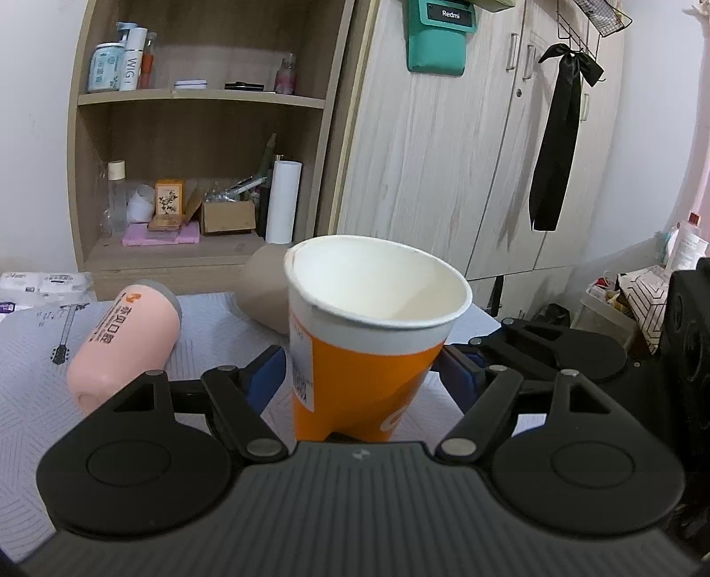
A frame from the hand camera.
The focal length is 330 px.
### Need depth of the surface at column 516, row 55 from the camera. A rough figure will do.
Estimated at 58cm.

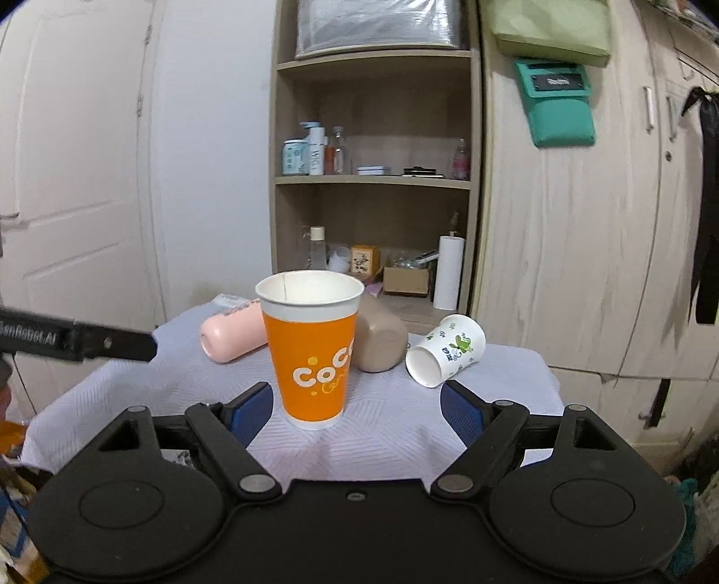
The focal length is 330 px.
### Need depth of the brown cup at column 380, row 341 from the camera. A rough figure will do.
Estimated at 37cm.

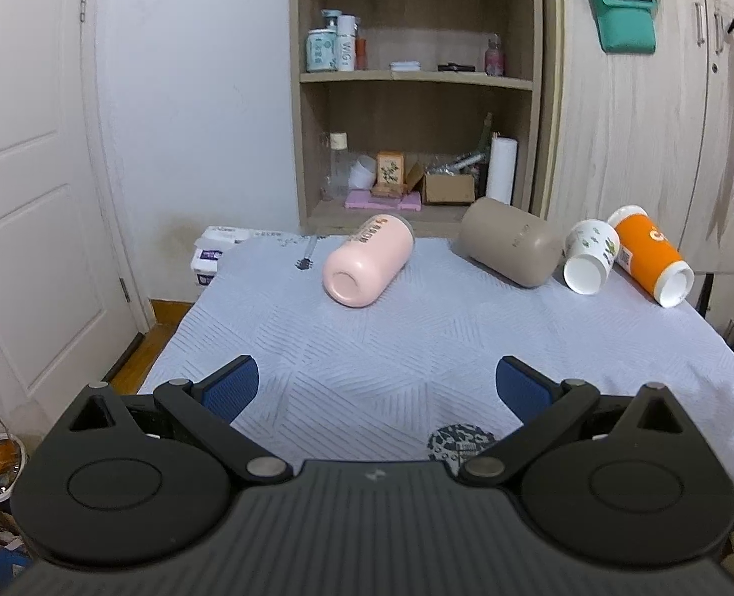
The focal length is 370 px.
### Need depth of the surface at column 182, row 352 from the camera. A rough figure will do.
Estimated at 29cm.

